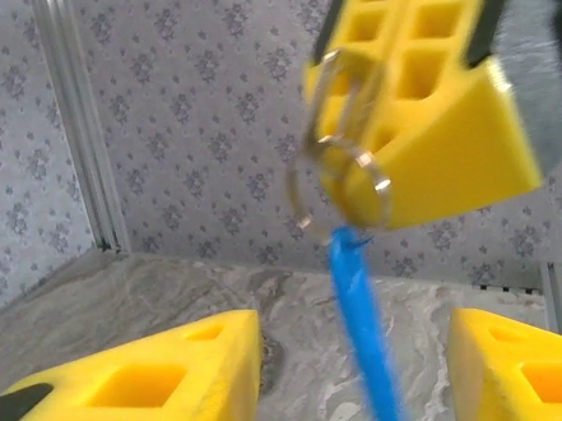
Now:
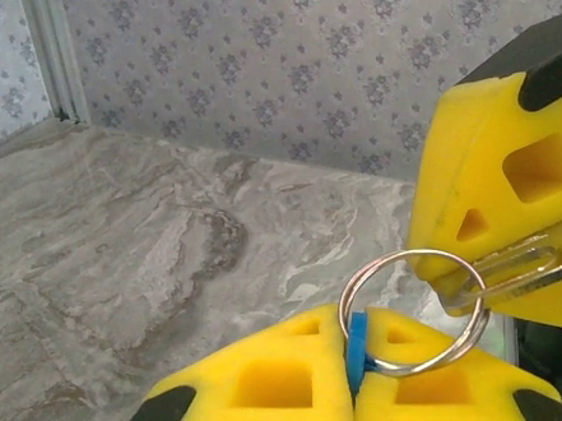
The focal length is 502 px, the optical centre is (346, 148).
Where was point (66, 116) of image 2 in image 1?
[108, 246]
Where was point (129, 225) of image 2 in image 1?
hidden
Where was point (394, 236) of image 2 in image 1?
[434, 343]
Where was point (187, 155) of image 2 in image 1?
[222, 274]
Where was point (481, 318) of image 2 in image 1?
moved
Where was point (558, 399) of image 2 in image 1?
on the gripper
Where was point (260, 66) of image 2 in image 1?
[287, 181]
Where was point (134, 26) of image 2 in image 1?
[168, 155]
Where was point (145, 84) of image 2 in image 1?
[181, 209]
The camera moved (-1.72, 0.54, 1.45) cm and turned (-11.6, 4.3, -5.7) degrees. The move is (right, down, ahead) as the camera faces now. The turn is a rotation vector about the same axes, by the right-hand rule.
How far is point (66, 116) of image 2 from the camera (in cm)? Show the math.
Same point in image 1: (108, 246)
Lens distortion: small
Without the rotation = (108, 246) rotated by (11.6, -4.3, 5.7) degrees = (60, 119)
Shift in x = 60 − 66 = -6 px, too small to triangulate
Estimated depth ≈ 86.4 cm
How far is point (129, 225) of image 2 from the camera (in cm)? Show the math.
Same point in image 1: hidden, so can't triangulate
Estimated depth ≈ 58.9 cm
